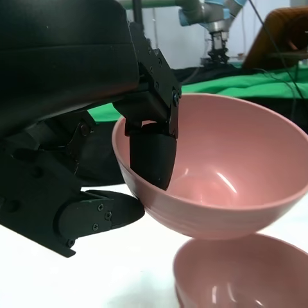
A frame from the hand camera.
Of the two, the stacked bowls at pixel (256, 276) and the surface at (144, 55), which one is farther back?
The stacked bowls at pixel (256, 276)
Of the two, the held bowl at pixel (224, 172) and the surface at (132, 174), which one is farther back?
The held bowl at pixel (224, 172)
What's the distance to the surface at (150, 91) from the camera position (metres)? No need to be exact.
Approximately 0.12 metres
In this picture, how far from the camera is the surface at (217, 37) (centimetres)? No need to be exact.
Approximately 132 centimetres
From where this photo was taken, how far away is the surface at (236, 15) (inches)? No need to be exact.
Approximately 54 inches
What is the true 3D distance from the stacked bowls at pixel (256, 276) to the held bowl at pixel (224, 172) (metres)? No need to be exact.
Approximately 0.12 metres
